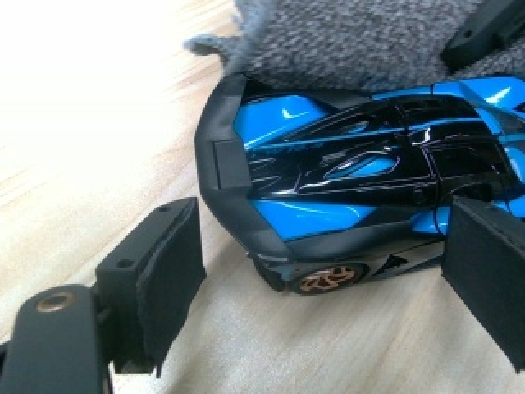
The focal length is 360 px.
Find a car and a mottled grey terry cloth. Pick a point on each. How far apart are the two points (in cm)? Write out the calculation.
Car: pixel (337, 168), depth ≈ 10.4 cm
Mottled grey terry cloth: pixel (355, 45), depth ≈ 12.4 cm
Difference across the image ≈ 4.6 cm
Depth difference = 12.4 - 10.4 = 2.0 cm
Distance = √(difference across the image² + depth difference²) = √(4.6² + 2.0²) = 5.0 cm
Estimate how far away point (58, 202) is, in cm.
12.4
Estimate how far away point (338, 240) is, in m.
0.093
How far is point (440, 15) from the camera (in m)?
0.136
